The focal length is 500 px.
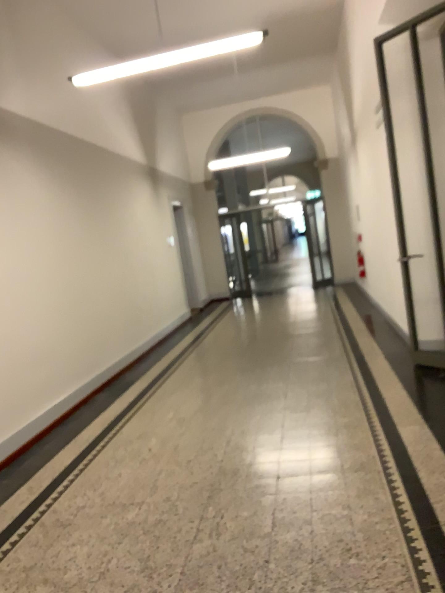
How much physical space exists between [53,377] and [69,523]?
2.15m

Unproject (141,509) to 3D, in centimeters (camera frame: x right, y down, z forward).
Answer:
(-48, 125, 292)

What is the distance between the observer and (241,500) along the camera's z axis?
2.86 m

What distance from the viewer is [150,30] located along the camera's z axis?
3.70 m

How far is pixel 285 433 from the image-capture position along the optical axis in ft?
12.1

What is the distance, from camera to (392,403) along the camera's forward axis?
3926 mm

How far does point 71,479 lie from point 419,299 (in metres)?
3.37

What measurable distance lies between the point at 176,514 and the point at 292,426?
1.28 meters

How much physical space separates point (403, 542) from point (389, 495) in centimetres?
39

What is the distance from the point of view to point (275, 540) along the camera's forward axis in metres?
2.44

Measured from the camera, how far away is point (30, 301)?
465 centimetres

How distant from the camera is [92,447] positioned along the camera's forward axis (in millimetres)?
4000

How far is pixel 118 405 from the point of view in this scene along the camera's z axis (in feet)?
16.3

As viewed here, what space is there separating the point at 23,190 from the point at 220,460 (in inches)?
124

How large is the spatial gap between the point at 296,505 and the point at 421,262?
2.73 meters

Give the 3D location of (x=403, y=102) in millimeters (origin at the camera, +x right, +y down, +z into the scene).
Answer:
(1649, -1769, 4605)

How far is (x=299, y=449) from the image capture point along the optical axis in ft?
11.1

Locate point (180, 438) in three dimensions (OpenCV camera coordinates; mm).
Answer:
(-333, 1118, 3924)
